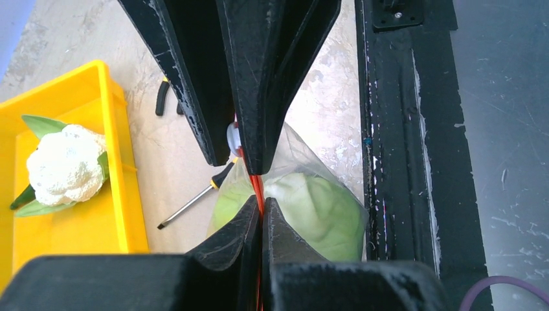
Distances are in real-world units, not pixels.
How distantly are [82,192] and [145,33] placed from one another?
38.4 cm

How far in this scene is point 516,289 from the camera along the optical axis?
282 millimetres

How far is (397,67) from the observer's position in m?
0.390

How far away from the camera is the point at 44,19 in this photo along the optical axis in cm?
60.3

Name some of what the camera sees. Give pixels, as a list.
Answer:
- pale green cabbage (318, 210)
- screwdriver (221, 177)
- zipper (257, 184)

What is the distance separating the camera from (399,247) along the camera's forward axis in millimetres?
320

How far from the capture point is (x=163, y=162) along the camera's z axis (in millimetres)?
423

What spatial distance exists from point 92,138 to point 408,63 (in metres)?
0.455

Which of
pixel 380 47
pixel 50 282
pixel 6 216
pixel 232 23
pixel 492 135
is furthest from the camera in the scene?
pixel 6 216

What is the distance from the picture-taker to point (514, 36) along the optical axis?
1.203 feet

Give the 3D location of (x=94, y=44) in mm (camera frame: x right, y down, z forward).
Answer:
(-362, -221, 544)

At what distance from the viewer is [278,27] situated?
7.6 centimetres

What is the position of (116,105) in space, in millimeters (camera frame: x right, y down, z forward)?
(-254, -80, 434)

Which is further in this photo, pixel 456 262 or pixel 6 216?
pixel 6 216

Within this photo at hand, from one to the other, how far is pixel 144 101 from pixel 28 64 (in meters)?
0.314

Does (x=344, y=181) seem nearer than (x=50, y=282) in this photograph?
No

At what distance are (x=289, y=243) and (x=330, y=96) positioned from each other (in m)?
0.345

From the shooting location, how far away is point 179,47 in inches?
3.22
